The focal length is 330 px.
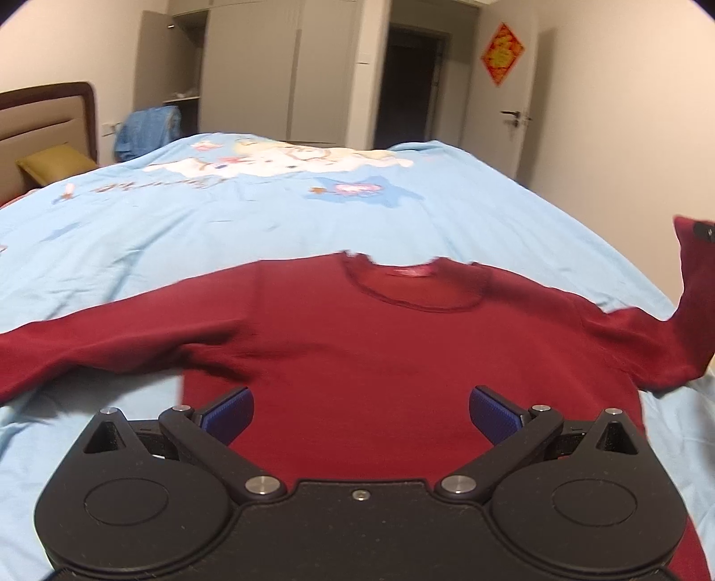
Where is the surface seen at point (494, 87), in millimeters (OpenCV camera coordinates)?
(984, -1690, 1991)

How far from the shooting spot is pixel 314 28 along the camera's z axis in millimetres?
2053

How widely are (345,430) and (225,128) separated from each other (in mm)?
3085

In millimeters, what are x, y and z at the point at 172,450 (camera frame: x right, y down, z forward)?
(-59, 43, 84)

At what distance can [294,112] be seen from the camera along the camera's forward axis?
8.065ft

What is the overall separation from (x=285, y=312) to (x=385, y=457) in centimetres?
17.1

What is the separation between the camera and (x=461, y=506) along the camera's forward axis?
0.188ft

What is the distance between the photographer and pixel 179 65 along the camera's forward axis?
2.281 m

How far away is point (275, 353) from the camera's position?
0.261 m

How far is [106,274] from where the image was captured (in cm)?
33.0

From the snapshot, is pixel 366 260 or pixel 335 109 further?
pixel 335 109

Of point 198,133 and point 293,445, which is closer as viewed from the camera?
point 293,445

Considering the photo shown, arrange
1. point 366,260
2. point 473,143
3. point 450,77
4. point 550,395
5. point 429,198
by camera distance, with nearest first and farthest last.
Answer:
point 550,395 < point 366,260 < point 429,198 < point 473,143 < point 450,77

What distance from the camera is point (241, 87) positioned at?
2282mm

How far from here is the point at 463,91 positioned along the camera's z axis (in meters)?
3.359

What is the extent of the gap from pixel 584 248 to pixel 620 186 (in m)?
1.378

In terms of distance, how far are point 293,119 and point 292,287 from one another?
2.741 metres

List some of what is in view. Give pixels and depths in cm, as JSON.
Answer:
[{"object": "dark red knit sweater", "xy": [380, 353], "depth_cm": 27.8}, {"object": "bed stand grey wardrobes", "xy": [277, 67], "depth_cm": 222.1}, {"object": "dark open doorway", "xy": [407, 85], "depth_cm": 371.9}, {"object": "red decoration", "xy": [503, 54], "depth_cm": 180.3}, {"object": "light blue bedspread", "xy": [268, 224], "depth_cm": 53.9}]
